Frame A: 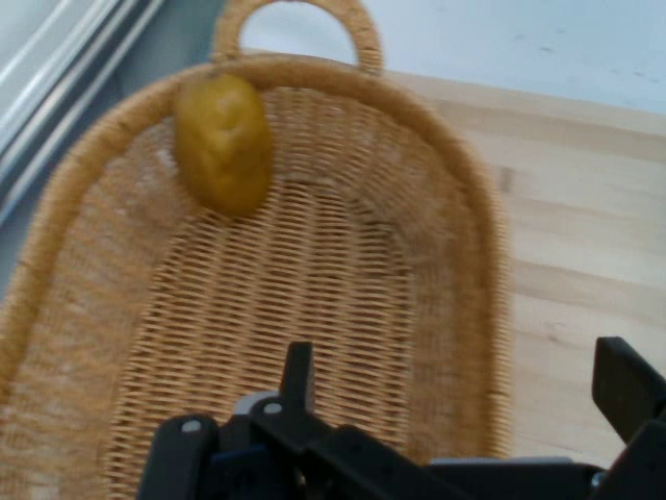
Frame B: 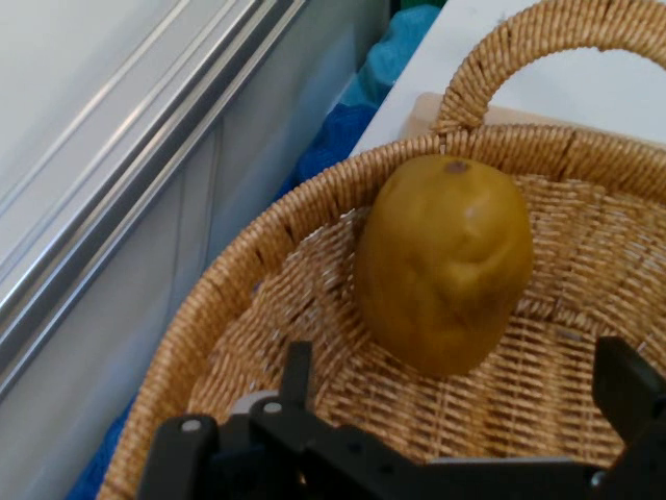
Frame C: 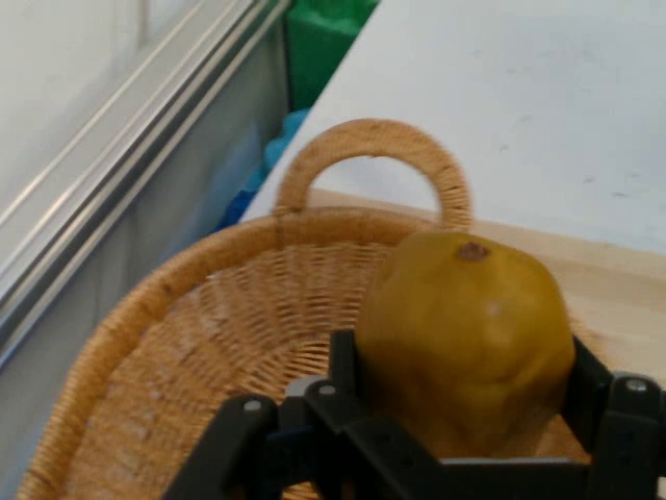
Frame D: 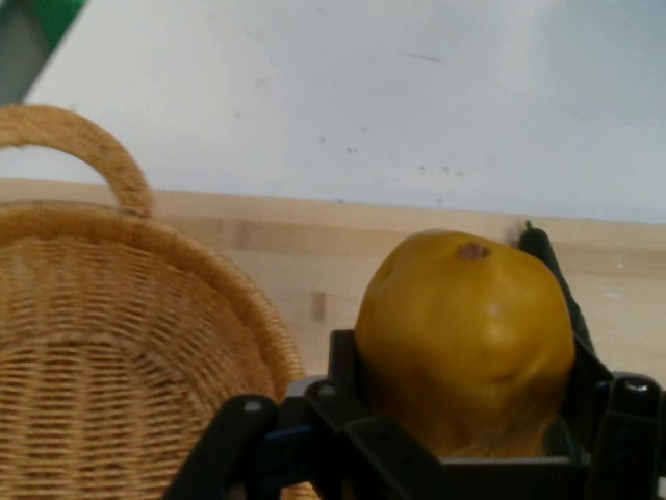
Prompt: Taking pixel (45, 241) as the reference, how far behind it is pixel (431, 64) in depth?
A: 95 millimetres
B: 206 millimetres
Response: B

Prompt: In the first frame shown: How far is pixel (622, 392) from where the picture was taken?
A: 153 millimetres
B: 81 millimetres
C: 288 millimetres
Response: A

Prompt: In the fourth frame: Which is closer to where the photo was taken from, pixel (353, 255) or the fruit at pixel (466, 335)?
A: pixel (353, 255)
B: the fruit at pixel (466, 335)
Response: B

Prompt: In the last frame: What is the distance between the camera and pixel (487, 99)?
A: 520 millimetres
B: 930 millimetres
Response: A

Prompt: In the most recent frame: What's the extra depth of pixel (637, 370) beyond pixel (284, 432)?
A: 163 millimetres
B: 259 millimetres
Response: B

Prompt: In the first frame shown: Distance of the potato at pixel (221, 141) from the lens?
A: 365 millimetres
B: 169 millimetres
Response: A

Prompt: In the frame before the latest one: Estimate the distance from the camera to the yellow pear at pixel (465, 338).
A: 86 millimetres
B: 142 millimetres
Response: B

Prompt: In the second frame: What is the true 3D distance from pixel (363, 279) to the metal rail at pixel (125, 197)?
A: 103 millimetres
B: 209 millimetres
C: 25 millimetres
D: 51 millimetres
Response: B

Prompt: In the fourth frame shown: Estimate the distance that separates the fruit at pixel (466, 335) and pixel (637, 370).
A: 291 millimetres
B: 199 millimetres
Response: A

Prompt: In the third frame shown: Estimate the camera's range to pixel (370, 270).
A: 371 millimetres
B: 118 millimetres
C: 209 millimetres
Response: A

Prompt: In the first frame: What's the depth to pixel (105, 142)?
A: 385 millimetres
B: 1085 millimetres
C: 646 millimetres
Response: A

